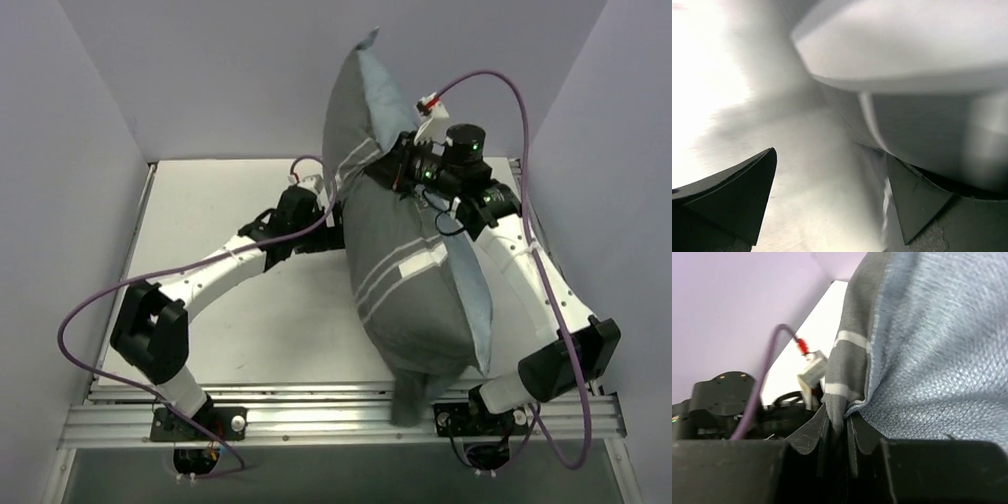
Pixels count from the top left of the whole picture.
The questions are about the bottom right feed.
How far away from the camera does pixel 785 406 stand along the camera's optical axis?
0.284 m

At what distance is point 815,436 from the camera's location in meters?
0.083

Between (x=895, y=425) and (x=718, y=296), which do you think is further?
(x=718, y=296)

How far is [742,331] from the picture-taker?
723mm

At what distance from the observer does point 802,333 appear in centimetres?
78.4

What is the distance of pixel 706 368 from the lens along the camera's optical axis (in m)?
0.697

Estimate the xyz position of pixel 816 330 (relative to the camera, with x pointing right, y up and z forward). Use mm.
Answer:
(-83, 170, 753)

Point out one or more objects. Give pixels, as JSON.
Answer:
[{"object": "nubby weave", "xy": [934, 346]}]

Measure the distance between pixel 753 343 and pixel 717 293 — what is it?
0.662 ft

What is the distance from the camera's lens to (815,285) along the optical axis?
839 millimetres

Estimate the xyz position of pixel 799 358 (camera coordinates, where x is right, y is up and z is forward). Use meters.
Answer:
(-0.142, 0.068, 0.741)

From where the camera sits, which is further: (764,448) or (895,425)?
(895,425)

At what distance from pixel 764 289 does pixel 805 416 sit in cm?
60.4

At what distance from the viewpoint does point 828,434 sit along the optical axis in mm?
96

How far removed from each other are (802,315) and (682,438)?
70.8 cm

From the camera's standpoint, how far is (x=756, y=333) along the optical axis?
76.1 cm

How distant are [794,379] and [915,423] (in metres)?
0.595

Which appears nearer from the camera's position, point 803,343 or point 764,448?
point 764,448
